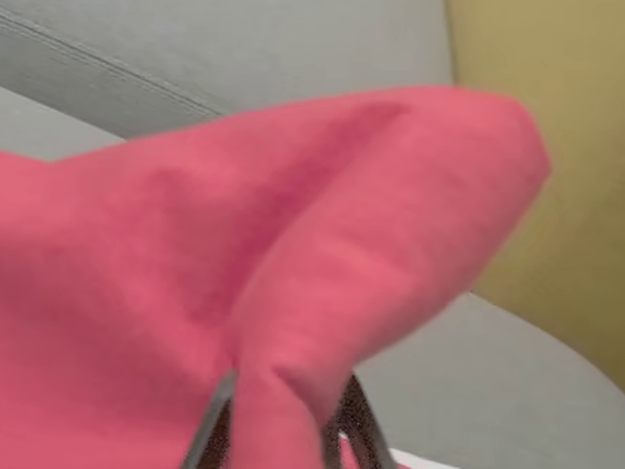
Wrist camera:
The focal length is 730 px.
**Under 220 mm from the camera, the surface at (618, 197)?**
no

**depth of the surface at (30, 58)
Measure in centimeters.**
46.0 cm

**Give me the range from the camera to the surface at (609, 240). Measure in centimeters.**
46.6 cm

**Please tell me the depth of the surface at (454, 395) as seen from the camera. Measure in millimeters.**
327 mm

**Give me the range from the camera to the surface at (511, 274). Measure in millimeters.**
511 mm

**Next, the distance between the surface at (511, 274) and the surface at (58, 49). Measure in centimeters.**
33.0 cm

